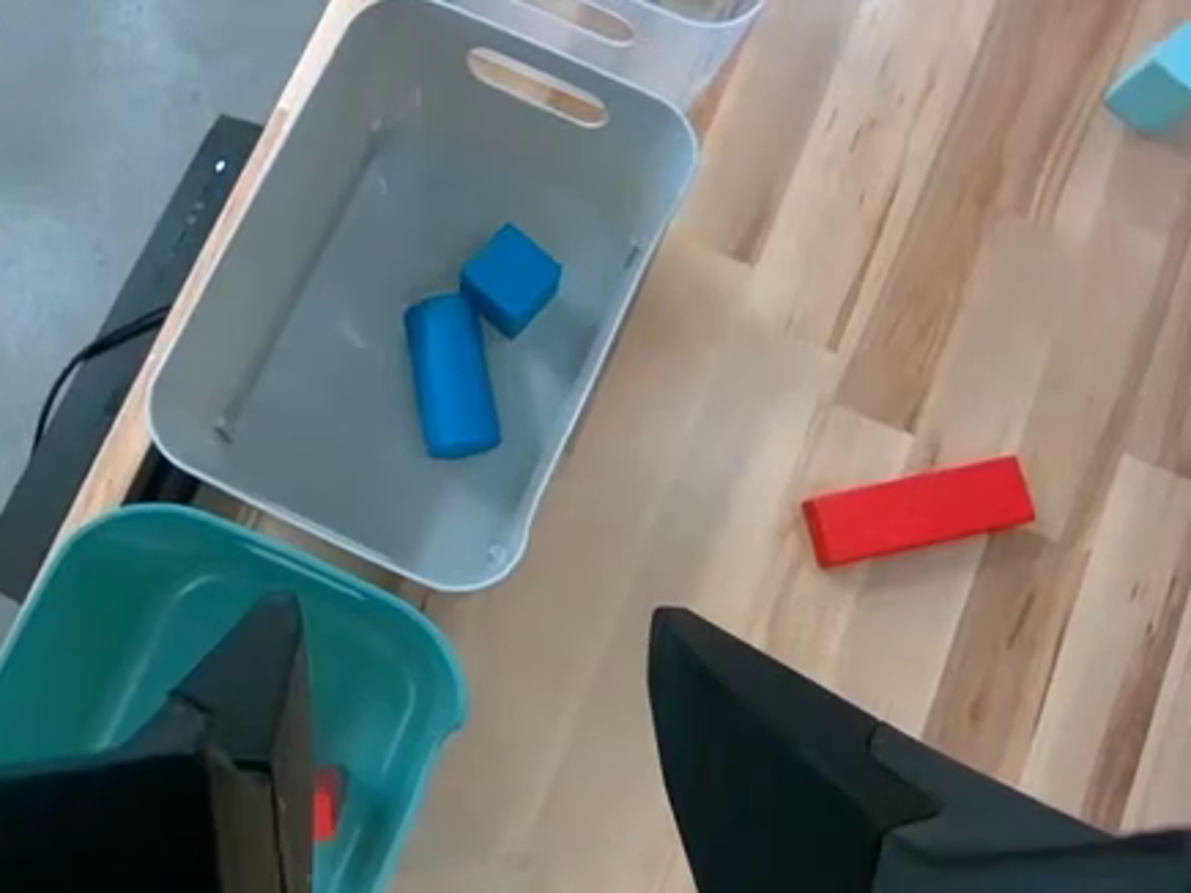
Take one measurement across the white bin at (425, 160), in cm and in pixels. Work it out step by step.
True size ~ 15.5 cm
Edges: (248, 208), (600, 368)
Size in pixels = sqrt((600 - 248)**2 + (368 - 208)**2) = 387 px
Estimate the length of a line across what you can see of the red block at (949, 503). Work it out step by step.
True size ~ 9.2 cm
Edges: (811, 534), (1025, 487)
Size in pixels = sqrt((1025 - 811)**2 + (534 - 487)**2) = 219 px
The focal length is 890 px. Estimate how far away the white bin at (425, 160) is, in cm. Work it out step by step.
Distance from the camera = focal length * true size / size in pixels = 890 * 15.5 / 387 = 35.6 cm
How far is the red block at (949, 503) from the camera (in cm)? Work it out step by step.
Distance from the camera = focal length * true size / size in pixels = 890 * 9.2 / 219 = 37.4 cm
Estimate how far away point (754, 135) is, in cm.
40.1
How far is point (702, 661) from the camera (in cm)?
8.9
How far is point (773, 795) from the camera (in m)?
0.07
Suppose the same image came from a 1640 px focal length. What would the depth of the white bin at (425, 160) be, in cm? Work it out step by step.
Distance from the camera = focal length * true size / size in pixels = 1640 * 15.5 / 387 = 65.7 cm
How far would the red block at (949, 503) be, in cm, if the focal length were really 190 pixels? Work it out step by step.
Distance from the camera = focal length * true size / size in pixels = 190 * 9.2 / 219 = 8.0 cm
